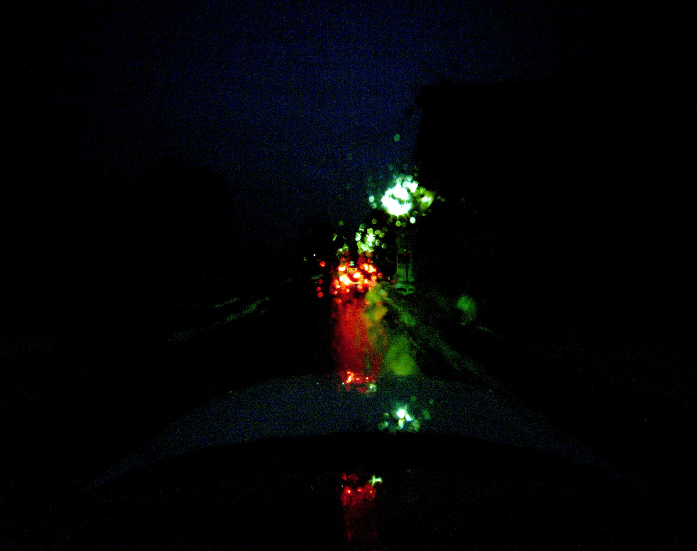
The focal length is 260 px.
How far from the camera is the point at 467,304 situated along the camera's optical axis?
7388mm

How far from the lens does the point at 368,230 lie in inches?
2210

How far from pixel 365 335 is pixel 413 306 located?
15.7 ft

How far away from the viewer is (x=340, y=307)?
11950 millimetres

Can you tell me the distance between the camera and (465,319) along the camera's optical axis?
7378mm

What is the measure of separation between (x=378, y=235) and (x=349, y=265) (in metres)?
8.71

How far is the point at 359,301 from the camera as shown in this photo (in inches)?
553

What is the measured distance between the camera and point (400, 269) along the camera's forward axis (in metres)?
26.4

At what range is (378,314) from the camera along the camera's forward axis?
9.97m

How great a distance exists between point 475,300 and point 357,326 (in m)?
3.46

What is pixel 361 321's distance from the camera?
878 cm

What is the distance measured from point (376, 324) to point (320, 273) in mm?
44244

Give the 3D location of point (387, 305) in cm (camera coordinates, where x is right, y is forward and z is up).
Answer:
(158, 1224, -145)

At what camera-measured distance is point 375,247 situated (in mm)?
53607

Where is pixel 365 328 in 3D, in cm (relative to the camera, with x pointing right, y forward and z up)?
(35, 757, -155)

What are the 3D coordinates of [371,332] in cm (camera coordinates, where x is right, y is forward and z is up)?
(47, 692, -154)
